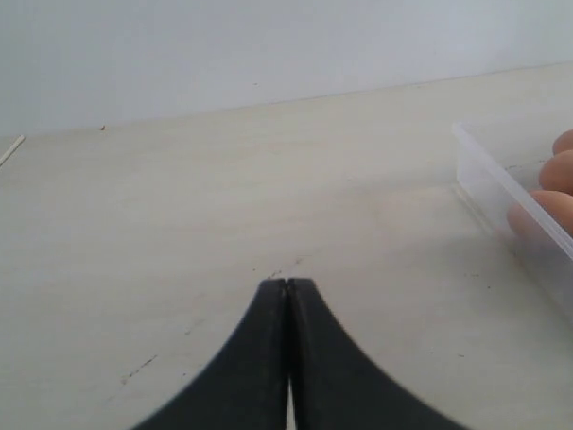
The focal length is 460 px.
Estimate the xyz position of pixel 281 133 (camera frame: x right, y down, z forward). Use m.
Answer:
(-0.007, -0.104, 0.591)

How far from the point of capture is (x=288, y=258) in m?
0.393

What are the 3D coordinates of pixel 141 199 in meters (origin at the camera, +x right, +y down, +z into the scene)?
(-0.154, -0.016, 0.493)

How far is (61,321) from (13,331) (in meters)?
0.036

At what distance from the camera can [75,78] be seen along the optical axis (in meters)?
0.626

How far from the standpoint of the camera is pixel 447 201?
433mm

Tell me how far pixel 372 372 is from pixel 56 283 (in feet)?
1.272

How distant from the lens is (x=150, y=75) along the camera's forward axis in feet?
2.066

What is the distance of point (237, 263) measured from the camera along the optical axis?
0.396m

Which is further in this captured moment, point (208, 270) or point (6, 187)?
point (6, 187)

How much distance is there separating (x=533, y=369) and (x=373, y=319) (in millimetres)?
99

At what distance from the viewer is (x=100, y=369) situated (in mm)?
323

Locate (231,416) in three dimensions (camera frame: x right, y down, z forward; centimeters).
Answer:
(-0.7, 2.7, 6.4)

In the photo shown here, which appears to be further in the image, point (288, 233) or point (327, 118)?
point (327, 118)

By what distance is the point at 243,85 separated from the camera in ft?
2.136

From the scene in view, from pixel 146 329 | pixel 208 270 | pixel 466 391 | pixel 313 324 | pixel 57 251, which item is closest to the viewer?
pixel 313 324

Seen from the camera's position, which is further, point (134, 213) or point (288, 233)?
point (134, 213)

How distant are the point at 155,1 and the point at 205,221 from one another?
1.025 feet

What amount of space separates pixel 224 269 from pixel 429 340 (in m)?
0.169

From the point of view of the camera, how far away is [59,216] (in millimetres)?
484

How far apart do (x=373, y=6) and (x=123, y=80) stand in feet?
1.151

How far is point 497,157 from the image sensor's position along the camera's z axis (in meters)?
0.463

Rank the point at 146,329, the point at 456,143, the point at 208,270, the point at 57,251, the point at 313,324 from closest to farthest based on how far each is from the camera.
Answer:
the point at 313,324, the point at 146,329, the point at 208,270, the point at 57,251, the point at 456,143
